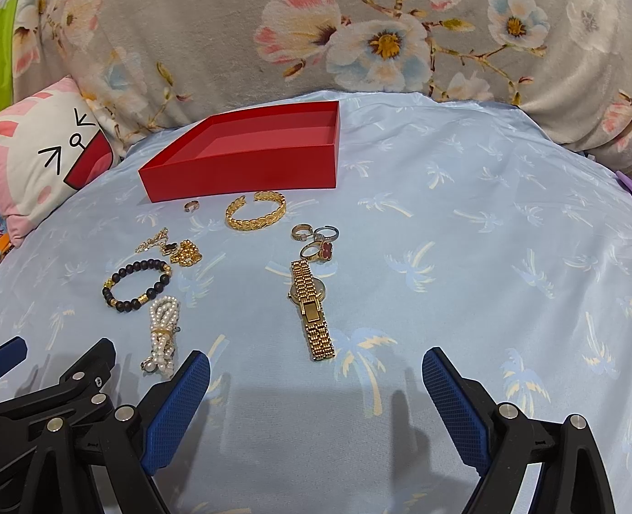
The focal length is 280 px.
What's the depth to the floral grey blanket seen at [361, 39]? 17.5 inches
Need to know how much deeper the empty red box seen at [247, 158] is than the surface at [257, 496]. 7.3 inches
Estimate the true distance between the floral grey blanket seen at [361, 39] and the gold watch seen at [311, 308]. 22.0 inches
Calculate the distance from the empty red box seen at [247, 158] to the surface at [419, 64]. 18.6 inches
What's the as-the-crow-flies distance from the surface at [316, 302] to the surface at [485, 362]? 4.3 inches
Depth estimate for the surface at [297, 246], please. 8.8 inches
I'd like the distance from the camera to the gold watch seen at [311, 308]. 6.6 inches
